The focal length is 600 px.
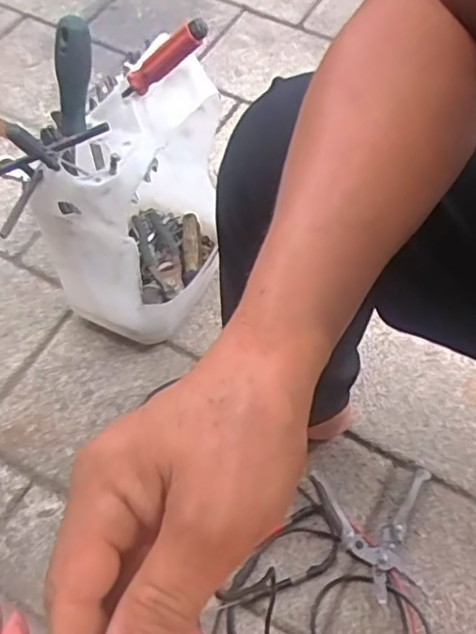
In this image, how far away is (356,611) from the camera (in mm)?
696

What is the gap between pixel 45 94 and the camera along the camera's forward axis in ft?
3.635

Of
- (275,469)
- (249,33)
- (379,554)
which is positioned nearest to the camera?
(275,469)

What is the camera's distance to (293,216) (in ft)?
0.937

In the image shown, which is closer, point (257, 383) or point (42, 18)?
point (257, 383)

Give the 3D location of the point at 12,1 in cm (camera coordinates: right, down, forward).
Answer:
(-46.7, -65.3, 124.3)

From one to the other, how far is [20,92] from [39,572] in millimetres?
829

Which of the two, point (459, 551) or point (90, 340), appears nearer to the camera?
point (459, 551)

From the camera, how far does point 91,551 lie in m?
0.217

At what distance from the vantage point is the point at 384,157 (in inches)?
11.59

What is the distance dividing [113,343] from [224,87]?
58.4 centimetres

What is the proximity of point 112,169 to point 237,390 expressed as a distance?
16.67 inches

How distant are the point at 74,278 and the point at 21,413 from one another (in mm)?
198

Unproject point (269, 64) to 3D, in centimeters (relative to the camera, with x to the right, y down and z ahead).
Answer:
(6.1, -49.9, 120.6)

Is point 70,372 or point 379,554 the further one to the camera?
point 70,372

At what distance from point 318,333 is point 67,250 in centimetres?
52.9

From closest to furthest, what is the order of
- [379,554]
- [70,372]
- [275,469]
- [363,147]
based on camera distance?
[275,469] < [363,147] < [379,554] < [70,372]

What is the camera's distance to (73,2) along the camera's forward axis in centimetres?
124.8

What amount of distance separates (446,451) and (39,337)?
0.583 meters

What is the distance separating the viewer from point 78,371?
2.738ft

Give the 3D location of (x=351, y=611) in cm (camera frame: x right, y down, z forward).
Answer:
(13.1, 34.2, 69.6)

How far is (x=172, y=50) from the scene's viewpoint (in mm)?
580

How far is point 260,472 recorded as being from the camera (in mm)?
215
